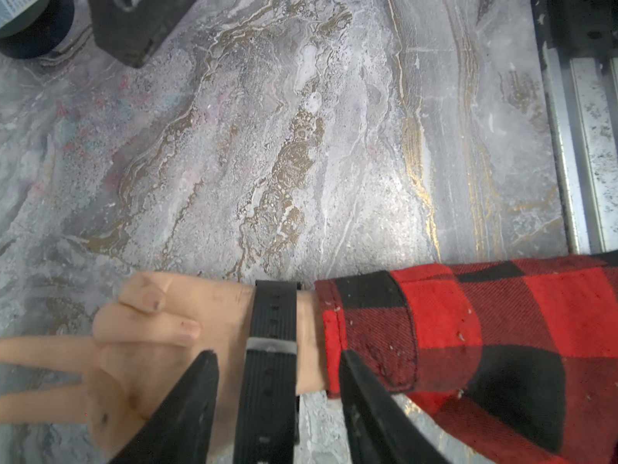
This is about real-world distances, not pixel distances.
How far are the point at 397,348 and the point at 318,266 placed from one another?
0.074m

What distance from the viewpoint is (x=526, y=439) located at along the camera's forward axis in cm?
13.1

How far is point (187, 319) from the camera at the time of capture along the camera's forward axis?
12.5 centimetres

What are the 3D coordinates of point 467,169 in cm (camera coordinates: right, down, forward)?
(11.4, -4.3, 20.2)

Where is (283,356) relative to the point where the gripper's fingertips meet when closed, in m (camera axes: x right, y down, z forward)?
(0.000, 0.003, 0.014)

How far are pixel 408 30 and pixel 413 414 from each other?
0.262 meters

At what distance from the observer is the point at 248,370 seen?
10.5 centimetres

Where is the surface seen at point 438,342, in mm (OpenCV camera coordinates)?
(57, 47, 128)

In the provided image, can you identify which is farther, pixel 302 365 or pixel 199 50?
pixel 199 50

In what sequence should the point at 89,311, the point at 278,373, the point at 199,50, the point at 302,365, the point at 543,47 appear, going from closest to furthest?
the point at 278,373 → the point at 302,365 → the point at 89,311 → the point at 199,50 → the point at 543,47

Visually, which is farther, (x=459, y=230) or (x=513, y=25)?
(x=513, y=25)

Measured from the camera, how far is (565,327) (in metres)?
0.138

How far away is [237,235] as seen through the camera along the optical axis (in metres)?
0.182

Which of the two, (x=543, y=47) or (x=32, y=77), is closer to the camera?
(x=32, y=77)

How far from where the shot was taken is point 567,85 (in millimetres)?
216

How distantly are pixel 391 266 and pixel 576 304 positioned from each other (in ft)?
0.282

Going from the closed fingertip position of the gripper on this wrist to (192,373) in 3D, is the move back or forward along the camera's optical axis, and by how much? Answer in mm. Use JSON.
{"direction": "back", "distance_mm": 18}

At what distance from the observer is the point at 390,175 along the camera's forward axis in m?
0.197

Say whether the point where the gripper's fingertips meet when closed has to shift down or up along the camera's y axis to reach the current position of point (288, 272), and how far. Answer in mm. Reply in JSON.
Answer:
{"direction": "up", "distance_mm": 20}

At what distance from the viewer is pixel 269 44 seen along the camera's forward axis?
199 mm

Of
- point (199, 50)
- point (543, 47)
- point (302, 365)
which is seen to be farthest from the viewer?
point (543, 47)

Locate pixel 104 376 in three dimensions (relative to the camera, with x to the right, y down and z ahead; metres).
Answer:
(-0.101, 0.066, 0.119)

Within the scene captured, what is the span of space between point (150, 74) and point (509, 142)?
0.915 ft

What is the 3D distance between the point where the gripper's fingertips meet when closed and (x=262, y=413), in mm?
18

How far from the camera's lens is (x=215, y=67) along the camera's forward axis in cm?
19.3

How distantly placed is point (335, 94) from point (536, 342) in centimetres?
18.1

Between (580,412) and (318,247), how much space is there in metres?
0.138
